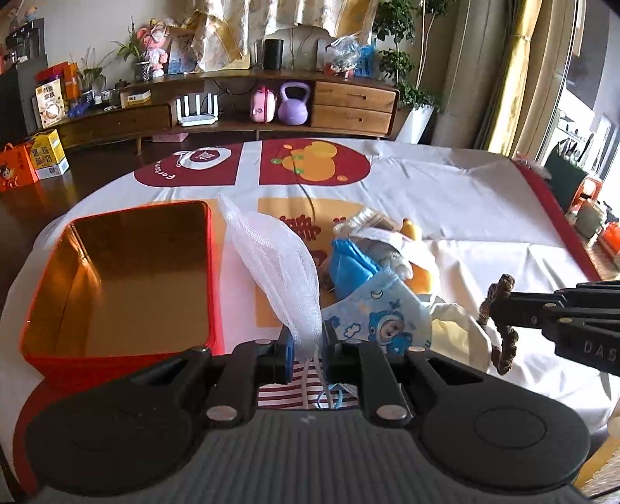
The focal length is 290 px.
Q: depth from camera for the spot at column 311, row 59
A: Depth: 5.3 ft.
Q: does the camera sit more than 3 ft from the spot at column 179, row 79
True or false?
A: true
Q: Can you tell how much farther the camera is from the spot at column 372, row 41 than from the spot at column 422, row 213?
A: Around 3.3 ft, I think.
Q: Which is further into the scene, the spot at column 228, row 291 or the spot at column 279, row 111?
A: I think the spot at column 279, row 111.
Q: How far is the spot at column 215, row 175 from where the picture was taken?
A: Depth: 1.5 ft.
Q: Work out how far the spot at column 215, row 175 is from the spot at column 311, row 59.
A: Best guess: 5.4 ft.
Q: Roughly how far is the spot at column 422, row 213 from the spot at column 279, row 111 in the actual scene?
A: Around 4.7 ft.
